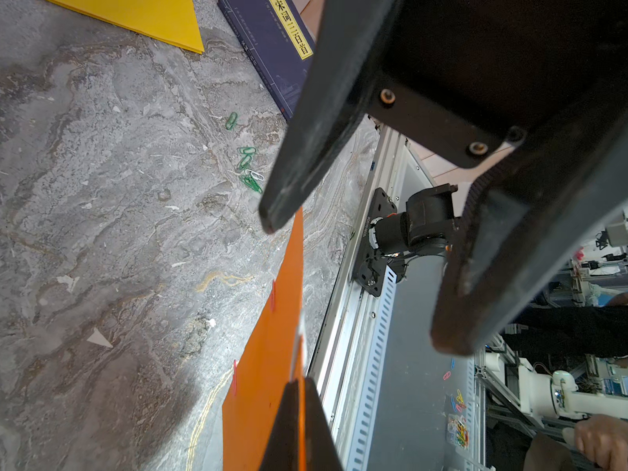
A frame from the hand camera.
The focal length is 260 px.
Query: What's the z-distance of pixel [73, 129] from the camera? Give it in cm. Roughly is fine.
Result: It's 22 centimeters away.
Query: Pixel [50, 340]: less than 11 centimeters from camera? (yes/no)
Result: No.
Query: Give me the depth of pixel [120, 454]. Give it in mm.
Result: Depth: 194 millimeters.
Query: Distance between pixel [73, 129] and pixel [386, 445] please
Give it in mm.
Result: My estimate is 529 millimeters.
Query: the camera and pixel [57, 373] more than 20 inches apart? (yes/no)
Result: No.
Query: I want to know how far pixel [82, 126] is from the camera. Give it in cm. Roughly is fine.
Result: Maybe 22 centimeters.
